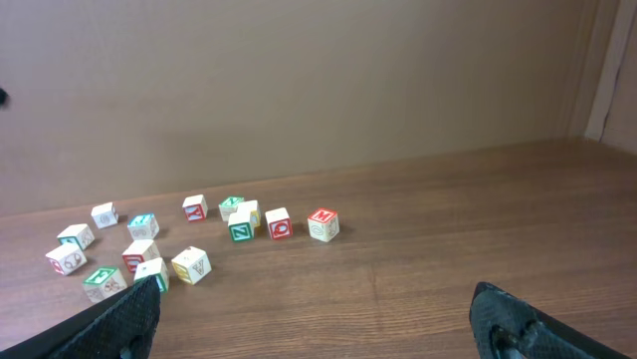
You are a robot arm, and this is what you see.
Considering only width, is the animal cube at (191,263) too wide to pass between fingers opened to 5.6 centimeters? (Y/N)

N

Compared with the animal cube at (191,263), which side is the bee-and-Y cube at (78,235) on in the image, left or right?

left

